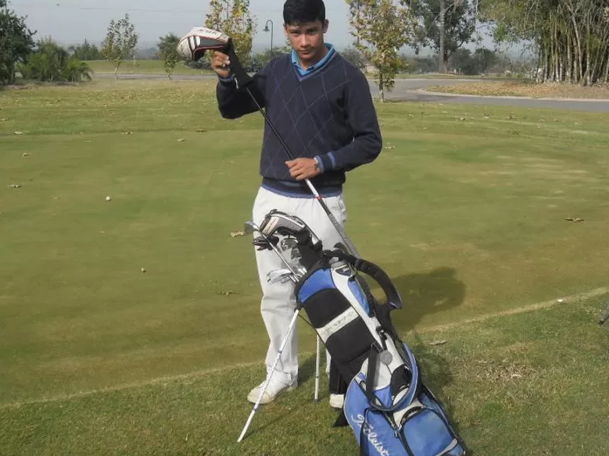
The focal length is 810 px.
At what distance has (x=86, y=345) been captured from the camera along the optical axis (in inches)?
192

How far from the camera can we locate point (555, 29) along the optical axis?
3265cm

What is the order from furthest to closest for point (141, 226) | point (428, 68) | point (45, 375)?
point (428, 68)
point (141, 226)
point (45, 375)

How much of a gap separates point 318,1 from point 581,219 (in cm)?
503

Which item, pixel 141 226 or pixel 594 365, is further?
pixel 141 226

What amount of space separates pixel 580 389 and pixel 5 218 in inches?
229

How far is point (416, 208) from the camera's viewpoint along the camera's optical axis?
8393mm

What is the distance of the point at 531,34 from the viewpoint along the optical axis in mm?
32214

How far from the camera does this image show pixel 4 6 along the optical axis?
43.1 metres

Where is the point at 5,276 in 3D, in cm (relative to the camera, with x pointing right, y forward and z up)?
(-225, 616, -36)

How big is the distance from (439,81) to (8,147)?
3537cm

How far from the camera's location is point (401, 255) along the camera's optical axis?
667 cm

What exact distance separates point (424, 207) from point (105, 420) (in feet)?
16.9

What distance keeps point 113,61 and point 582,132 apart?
4429 cm

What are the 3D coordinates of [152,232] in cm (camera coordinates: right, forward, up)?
(-138, 742, -4)

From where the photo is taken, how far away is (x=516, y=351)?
480 centimetres

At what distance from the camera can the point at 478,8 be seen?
32.2 meters

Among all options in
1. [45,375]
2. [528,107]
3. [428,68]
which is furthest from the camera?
[428,68]

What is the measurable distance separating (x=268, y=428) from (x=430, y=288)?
2424 mm

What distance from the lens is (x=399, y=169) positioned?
10.6 meters

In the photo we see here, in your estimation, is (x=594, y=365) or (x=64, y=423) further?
(x=594, y=365)

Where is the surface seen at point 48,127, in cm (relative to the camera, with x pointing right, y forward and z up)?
(-500, 1593, 196)
